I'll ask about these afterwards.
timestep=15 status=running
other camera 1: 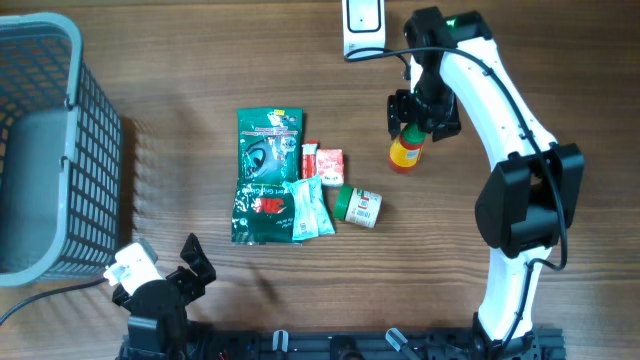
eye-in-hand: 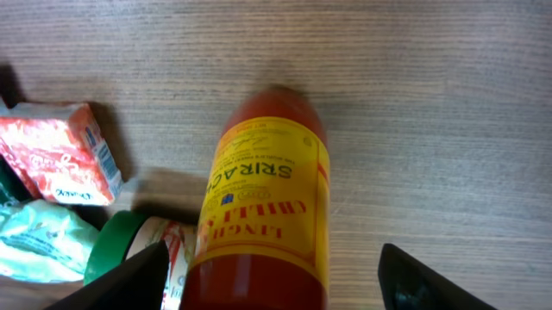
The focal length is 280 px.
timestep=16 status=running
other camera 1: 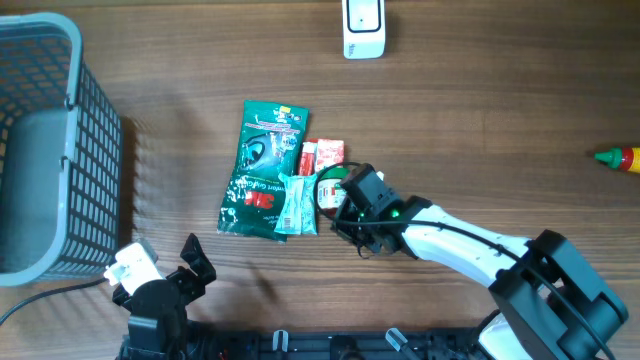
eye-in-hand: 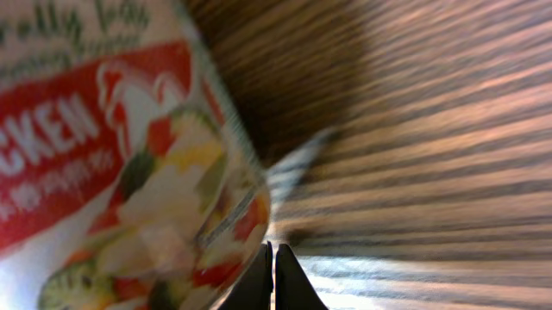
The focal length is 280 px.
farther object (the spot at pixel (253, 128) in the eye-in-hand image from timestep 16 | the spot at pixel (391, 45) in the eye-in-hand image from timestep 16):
the spot at pixel (253, 128) in the eye-in-hand image from timestep 16
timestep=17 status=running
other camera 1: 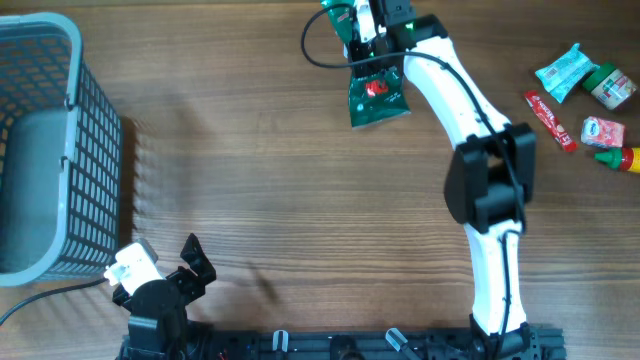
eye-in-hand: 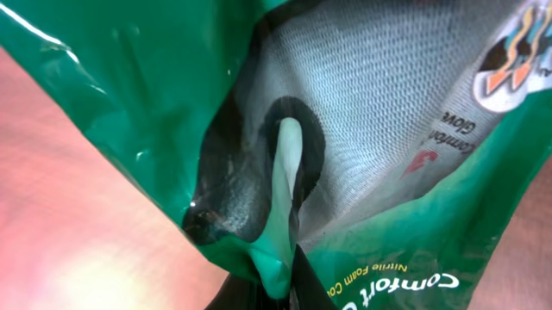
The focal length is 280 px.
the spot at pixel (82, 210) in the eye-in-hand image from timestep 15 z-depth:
247 millimetres
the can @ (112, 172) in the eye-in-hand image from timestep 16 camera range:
52 millimetres
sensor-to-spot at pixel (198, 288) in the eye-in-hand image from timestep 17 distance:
189 millimetres
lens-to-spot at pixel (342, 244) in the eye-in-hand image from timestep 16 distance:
88 millimetres
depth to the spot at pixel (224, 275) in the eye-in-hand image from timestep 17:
187 millimetres
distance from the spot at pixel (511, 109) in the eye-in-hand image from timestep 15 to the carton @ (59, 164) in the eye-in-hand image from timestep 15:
292 millimetres
